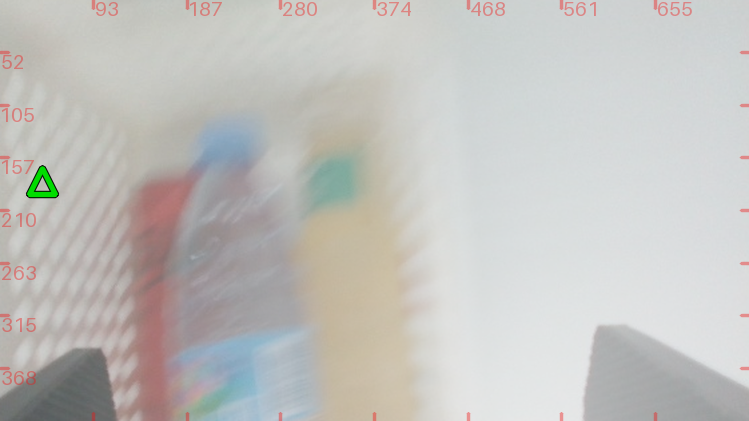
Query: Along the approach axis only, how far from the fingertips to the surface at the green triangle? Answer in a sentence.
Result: The axial distance from the jaws to the surface at the green triangle is 16.1cm.
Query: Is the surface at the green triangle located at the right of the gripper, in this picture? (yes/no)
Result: No
